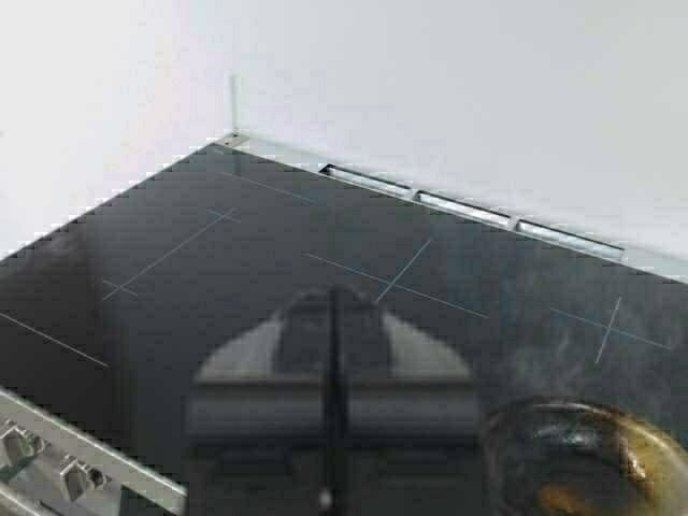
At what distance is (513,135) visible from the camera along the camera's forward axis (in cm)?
86.3

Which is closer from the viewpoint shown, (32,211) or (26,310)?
(26,310)

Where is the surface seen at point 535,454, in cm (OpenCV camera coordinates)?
(15.8, 14.6, 59.4)

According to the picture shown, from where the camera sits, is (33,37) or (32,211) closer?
(32,211)

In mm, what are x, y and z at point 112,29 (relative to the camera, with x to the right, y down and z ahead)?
(-347, -371, 1061)

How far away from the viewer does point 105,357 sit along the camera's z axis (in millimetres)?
643

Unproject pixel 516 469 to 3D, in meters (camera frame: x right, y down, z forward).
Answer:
(0.138, 0.155, 0.581)

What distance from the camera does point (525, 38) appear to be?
797 millimetres

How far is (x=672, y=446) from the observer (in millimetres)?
567

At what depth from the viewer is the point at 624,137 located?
80.5 centimetres

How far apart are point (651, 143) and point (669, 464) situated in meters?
0.388

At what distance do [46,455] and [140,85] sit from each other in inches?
25.38

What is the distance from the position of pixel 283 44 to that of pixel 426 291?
15.99 inches

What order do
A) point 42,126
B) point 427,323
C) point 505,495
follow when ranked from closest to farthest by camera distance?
point 505,495, point 427,323, point 42,126

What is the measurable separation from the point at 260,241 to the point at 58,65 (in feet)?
1.871

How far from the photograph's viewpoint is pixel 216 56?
1.001 meters

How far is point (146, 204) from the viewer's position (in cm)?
87.5

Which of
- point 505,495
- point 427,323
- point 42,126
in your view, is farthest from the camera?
point 42,126

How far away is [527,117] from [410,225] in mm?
187

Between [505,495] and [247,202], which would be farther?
[247,202]

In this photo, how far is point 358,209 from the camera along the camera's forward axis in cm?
89.6

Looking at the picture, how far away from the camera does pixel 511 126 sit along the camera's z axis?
33.82 inches

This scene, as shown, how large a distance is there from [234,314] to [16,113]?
0.609 m
